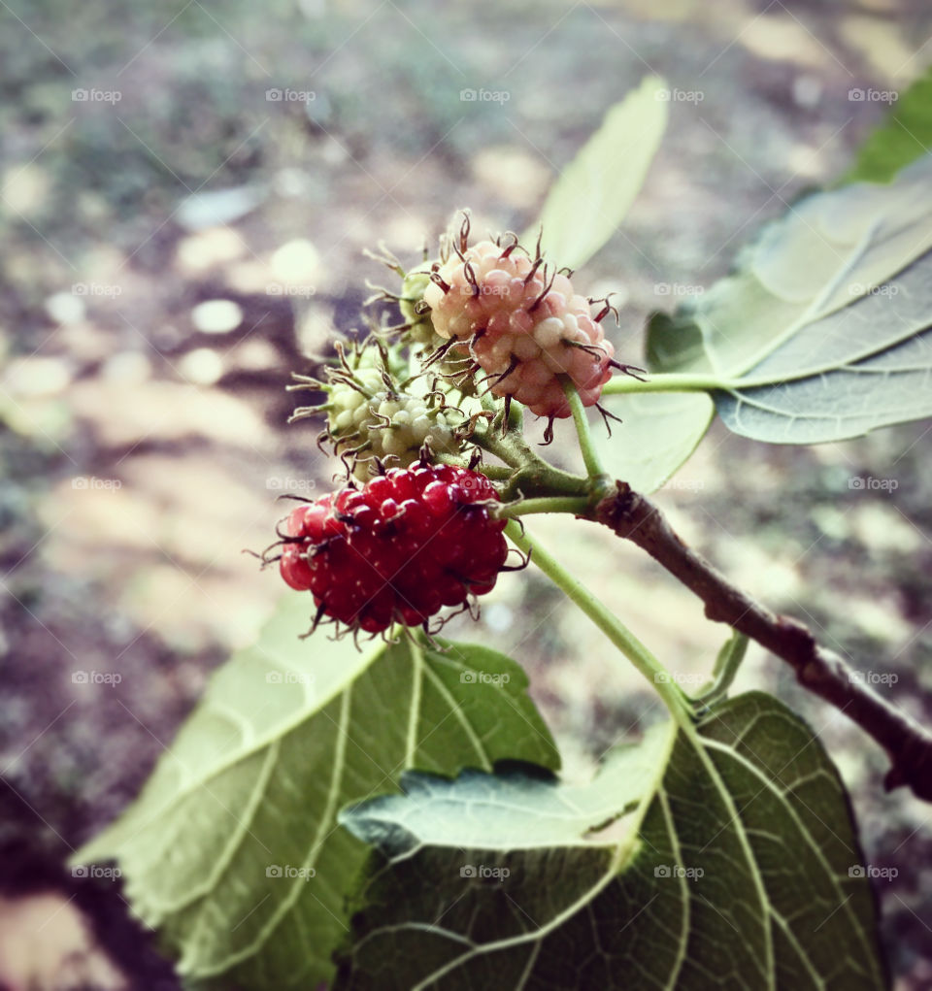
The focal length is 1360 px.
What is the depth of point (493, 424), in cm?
12.3
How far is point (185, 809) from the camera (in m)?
0.162
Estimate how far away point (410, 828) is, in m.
0.131
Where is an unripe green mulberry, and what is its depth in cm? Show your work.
Location: (381, 416)
Edges: (297, 377), (460, 448)
Span in the image = √((460 − 297)² + (448 − 377)²) = 178 px
Real span ≈ 1.6 cm
Depth = focal length × real span / span in the image = 1360 × 1.6 / 178 = 12.2 cm
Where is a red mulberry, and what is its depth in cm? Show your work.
Location: (397, 546)
Edges: (282, 572), (504, 522)
Span in the image = √((504 − 282)² + (572 − 522)²) = 228 px
Real span ≈ 1.9 cm
Depth = focal length × real span / span in the image = 1360 × 1.9 / 228 = 11.3 cm
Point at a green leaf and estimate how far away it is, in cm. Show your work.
Location: (604, 178)
Edges: (552, 258), (661, 81)
Span in the image = √((661 − 552)² + (258 − 81)²) = 208 px
Real span ≈ 2.3 cm
Depth = focal length × real span / span in the image = 1360 × 2.3 / 208 = 15.0 cm
